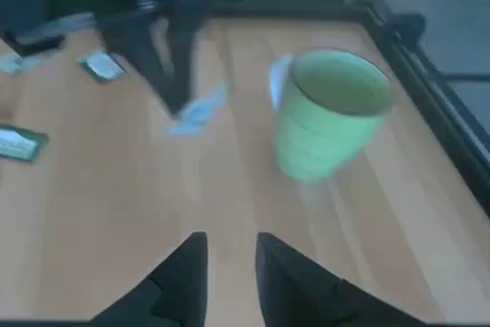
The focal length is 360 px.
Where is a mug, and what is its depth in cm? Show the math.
Location: (328, 111)
Edge pixels: (279, 118), (385, 111)
Span in the image = √((385 - 279)² + (118 - 111)²) = 106 px
Actual span ≈ 8.6 cm
Depth = focal length · actual span / span in the image = 360 · 8.6 / 106 = 29.2 cm
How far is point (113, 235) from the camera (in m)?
0.312
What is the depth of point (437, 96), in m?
0.445
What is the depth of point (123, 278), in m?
0.291
